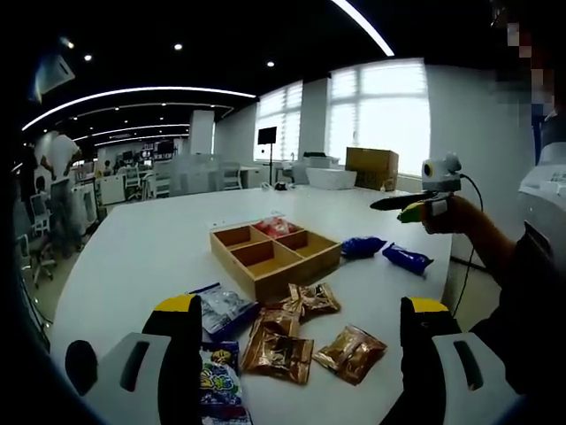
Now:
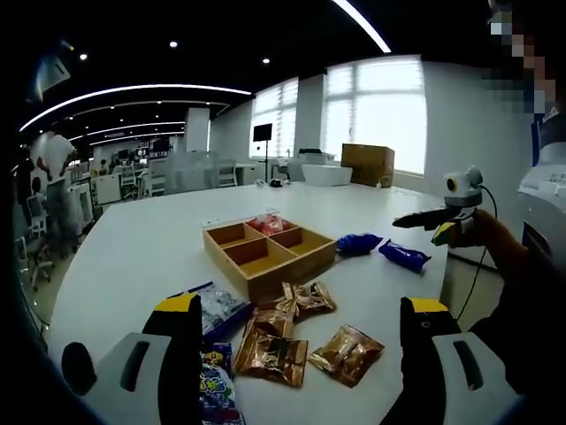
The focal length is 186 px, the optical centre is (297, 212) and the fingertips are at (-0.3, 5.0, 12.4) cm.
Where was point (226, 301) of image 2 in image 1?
[234, 301]
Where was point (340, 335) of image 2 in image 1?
[344, 334]
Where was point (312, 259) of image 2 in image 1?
[317, 261]
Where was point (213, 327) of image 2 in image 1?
[221, 326]
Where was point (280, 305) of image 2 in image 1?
[287, 306]
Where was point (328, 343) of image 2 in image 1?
[333, 342]
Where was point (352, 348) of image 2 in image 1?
[356, 347]
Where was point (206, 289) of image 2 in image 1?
[213, 290]
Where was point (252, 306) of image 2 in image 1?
[259, 306]
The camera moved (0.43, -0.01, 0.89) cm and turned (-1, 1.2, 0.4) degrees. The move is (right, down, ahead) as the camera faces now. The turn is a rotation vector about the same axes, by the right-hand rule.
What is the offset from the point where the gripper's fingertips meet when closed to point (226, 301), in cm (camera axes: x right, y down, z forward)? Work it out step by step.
Same point in image 1: (234, 301)
Lens distortion: too large to triangulate
Estimated depth ≈ 21.3 cm
Right of the camera ≈ -9.4 cm
Down from the camera ≈ 11.7 cm
From the fingertips = (right, down, depth) − fingertips = (-9.4, 11.7, 21.3) − (-0.3, 5.0, 12.4) = (-9.1, 6.7, 8.9) cm
Between the fingers? no
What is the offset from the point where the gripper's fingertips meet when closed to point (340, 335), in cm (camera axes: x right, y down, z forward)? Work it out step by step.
Same point in image 1: (344, 334)
Lens distortion: too large to triangulate
Estimated depth ≈ 18.3 cm
Right of the camera ≈ 5.0 cm
Down from the camera ≈ 14.6 cm
From the fingertips = (right, down, depth) − fingertips = (5.0, 14.6, 18.3) − (-0.3, 5.0, 12.4) = (5.3, 9.6, 5.9) cm
Between the fingers? no
